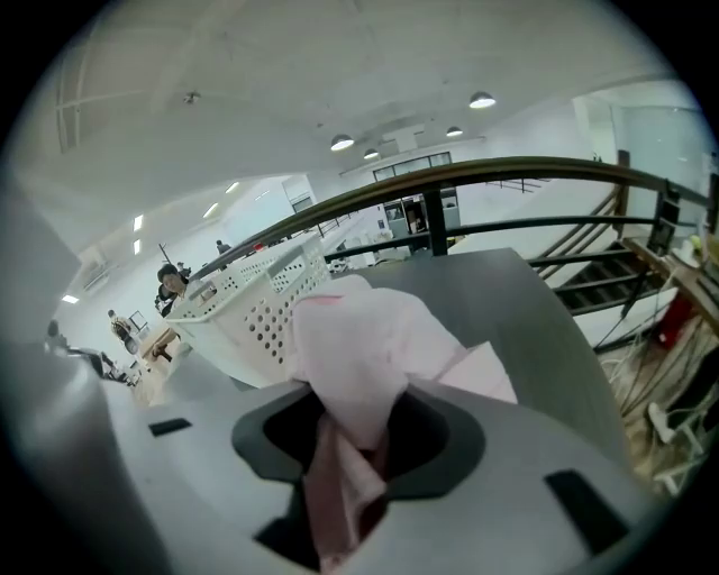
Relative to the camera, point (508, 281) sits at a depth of 32.3 centimeters.
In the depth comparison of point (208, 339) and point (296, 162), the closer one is point (208, 339).
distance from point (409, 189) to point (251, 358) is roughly 61.0 centimeters
